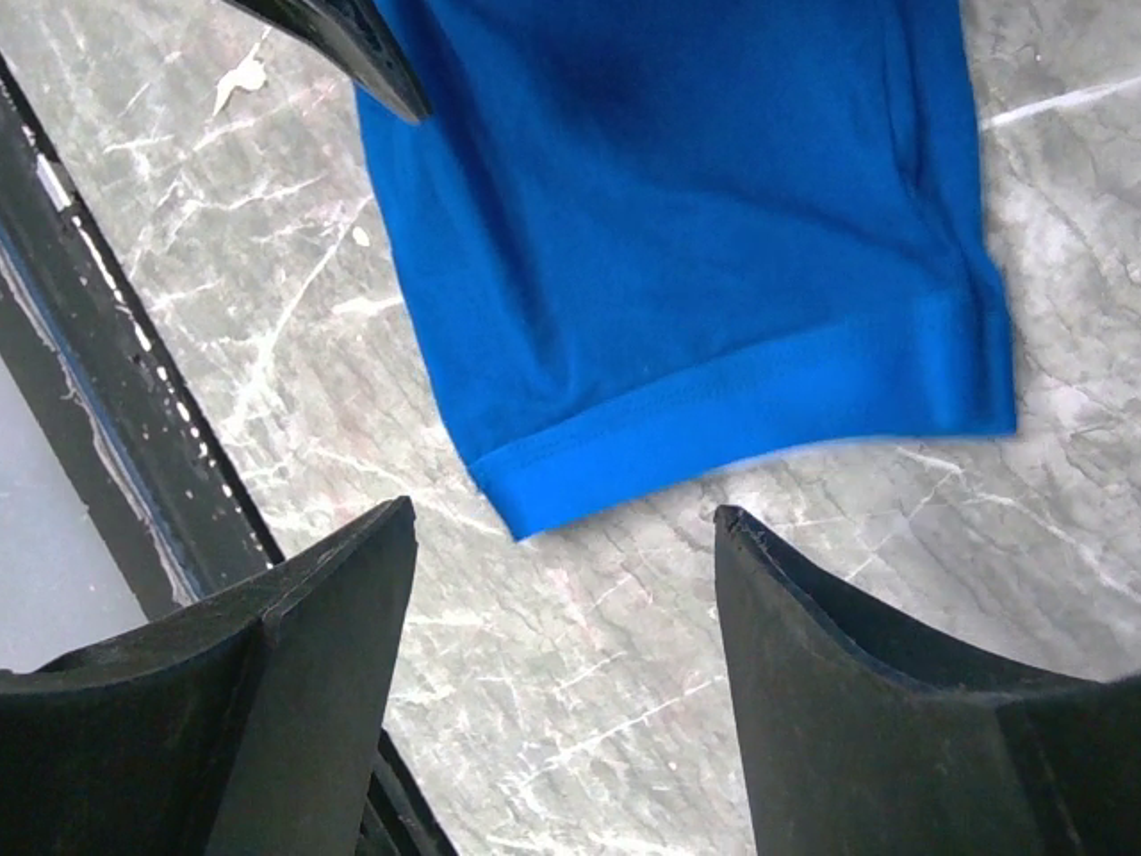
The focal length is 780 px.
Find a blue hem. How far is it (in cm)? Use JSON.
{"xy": [902, 373], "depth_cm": 19.5}
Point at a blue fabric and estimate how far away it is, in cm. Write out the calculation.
Location: (681, 204)
Opposite edges: (400, 277), (979, 183)
Apparent span = sqrt((979 - 400)^2 + (277 - 183)^2) = 587 px
Actual span: about 17.2 cm
Distance from the camera = focal length * actual span / apparent span = 780 * 17.2 / 587 = 22.9 cm
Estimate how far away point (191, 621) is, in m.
0.089
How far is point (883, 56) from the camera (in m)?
0.179
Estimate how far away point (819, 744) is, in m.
0.079
